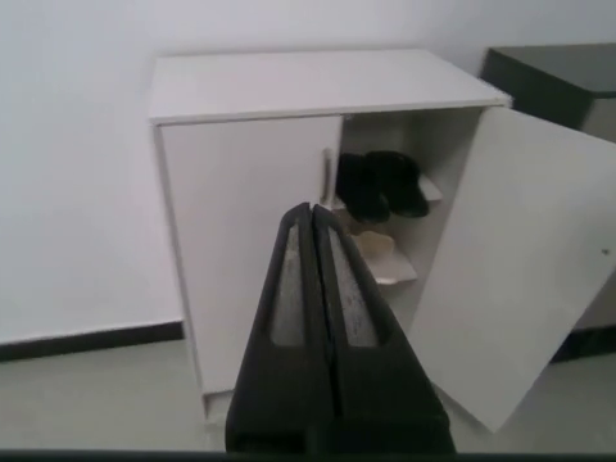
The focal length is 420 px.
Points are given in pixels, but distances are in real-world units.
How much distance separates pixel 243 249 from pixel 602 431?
1119 millimetres

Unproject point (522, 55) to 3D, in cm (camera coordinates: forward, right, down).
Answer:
(78.7, 38.4, -31.5)

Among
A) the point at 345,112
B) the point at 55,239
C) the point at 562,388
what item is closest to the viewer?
the point at 345,112

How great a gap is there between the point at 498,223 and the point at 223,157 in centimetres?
43.4

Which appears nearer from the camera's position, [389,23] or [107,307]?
[389,23]

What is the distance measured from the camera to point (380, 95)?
569 millimetres

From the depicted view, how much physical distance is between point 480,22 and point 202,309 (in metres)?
0.723

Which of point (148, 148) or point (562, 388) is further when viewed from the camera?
point (562, 388)

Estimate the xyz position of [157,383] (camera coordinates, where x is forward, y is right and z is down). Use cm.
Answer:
(101.0, -37.3, 37.5)

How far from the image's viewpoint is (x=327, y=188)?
1.975 feet

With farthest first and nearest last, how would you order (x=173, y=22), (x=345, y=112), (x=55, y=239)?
(x=55, y=239), (x=173, y=22), (x=345, y=112)

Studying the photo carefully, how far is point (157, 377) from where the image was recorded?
40.08 inches

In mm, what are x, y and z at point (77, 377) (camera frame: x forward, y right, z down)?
(996, -570, 364)

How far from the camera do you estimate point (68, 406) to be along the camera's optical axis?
0.947 m

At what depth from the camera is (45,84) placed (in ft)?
2.200

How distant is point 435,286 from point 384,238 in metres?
0.165

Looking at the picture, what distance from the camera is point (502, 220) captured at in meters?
0.668

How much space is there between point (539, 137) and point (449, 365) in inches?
19.19

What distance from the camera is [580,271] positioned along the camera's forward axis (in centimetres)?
61.0

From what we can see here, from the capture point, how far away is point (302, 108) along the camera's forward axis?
20.42 inches

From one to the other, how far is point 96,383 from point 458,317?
0.845 metres

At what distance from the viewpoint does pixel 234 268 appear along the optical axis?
2.123 ft
